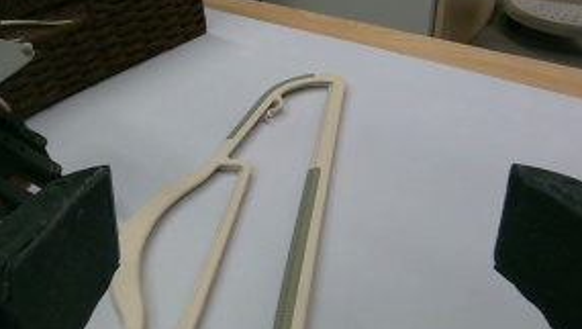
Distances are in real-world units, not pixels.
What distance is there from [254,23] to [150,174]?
0.293 metres

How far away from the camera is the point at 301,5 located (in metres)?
1.758

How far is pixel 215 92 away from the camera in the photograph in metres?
0.431

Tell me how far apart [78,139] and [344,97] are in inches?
9.49

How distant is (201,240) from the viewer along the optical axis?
286mm

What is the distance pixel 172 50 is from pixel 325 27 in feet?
0.656

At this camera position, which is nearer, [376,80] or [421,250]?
[421,250]

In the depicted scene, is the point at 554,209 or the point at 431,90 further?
the point at 431,90

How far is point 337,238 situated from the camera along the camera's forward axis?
0.281 meters

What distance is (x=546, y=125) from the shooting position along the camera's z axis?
35.6cm

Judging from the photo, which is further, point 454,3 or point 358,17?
point 358,17

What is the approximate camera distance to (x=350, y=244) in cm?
27.6

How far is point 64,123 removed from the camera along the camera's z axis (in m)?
0.405

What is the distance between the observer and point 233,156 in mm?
353

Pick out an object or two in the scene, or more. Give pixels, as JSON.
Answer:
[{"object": "hanger", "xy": [329, 129]}]

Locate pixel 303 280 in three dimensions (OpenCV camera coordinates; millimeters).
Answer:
(7, 66, 256)

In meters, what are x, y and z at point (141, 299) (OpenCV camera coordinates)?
(-0.086, 0.078, 0.252)

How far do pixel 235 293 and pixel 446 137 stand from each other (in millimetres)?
204
